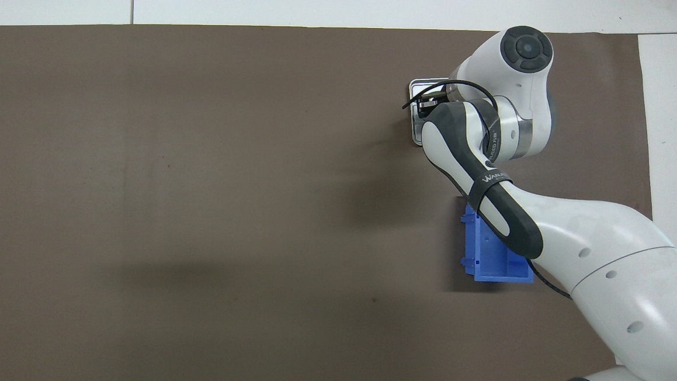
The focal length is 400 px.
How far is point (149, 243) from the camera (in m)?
0.844
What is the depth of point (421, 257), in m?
0.844
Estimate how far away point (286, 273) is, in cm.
84.0
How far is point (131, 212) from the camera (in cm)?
84.6
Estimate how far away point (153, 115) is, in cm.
87.3
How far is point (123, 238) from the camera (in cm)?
83.9
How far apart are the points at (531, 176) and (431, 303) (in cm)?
34.7
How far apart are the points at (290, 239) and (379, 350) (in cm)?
29.4
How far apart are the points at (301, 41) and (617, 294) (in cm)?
74.2
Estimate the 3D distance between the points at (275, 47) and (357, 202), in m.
0.387
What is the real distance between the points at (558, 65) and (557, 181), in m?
0.261
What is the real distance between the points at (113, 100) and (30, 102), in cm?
18.5
